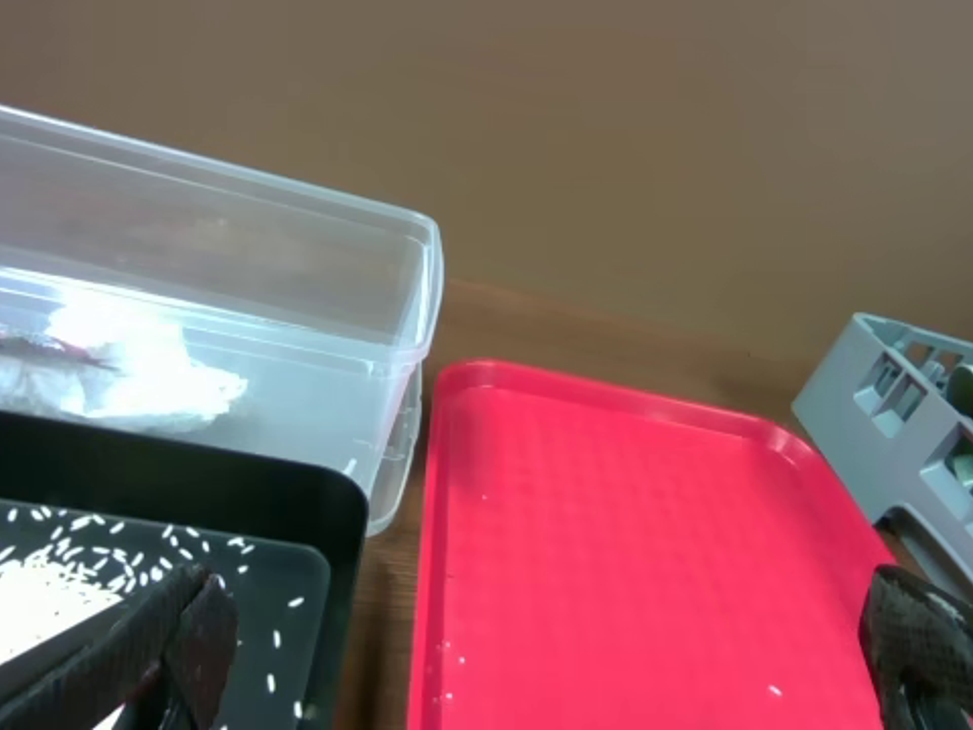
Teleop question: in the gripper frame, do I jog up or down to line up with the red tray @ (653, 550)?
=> down
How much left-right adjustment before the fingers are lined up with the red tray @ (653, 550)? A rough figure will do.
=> right: 0.06 m
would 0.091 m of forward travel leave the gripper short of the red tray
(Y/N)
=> Y
